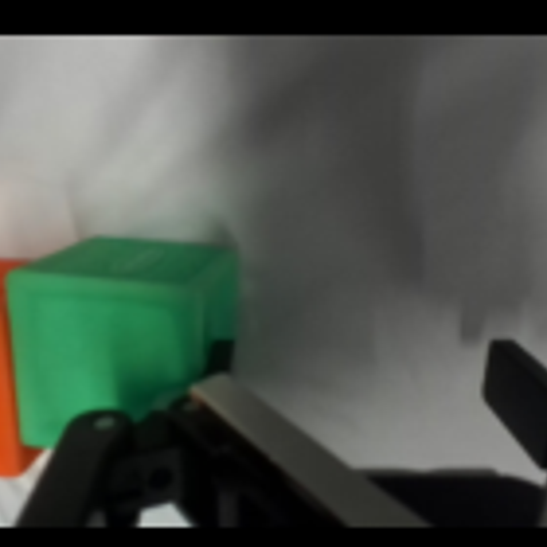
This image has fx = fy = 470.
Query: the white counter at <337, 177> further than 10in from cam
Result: no
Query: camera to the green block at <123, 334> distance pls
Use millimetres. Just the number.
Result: 128
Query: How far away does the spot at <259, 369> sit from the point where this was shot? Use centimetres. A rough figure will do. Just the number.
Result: 18
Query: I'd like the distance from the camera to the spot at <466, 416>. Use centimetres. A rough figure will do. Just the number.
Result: 18
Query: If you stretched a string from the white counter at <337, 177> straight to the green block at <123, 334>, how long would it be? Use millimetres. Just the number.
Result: 87
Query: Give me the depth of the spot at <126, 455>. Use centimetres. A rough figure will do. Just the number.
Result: 10
